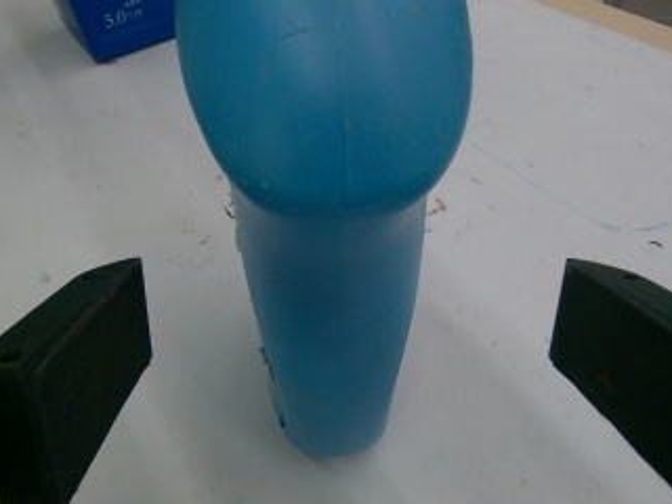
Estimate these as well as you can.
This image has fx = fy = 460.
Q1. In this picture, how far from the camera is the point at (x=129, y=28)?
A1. 37.4 centimeters.

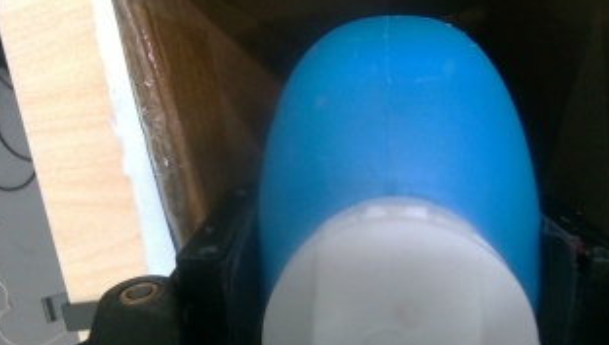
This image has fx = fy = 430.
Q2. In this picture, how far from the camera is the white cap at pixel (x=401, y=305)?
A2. 5.6 centimeters.

